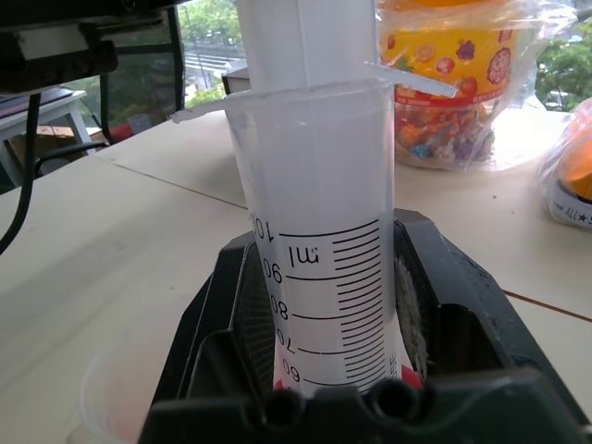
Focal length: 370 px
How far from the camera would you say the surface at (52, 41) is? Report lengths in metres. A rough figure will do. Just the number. 0.11
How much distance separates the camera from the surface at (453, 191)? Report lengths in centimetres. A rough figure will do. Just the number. 37
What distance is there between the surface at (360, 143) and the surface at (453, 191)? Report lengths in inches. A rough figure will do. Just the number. 13
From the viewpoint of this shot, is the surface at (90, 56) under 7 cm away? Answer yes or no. no
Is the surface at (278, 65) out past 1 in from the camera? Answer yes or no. yes
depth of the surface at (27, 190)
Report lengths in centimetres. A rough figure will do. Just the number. 24
